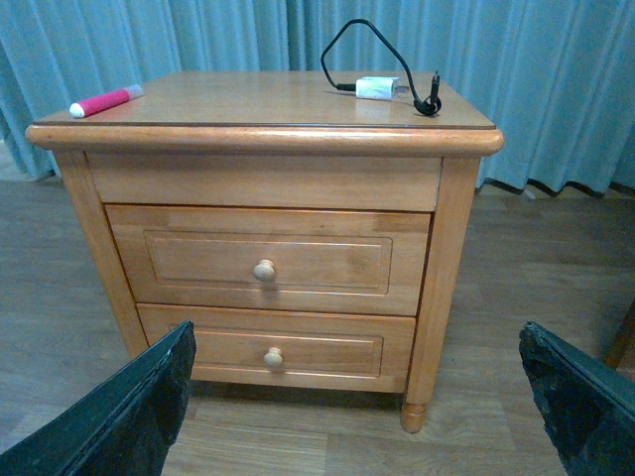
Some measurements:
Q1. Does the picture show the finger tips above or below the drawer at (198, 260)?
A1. In the picture, the finger tips are below the drawer at (198, 260).

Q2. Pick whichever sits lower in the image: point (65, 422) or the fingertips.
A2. In the image, point (65, 422) appears lower than the fingertips.

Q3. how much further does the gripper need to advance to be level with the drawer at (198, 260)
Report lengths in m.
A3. It's 0.328 m.

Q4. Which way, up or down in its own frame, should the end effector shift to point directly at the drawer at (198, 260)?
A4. Go down.

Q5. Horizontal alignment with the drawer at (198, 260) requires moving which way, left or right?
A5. Going by the photo, left.

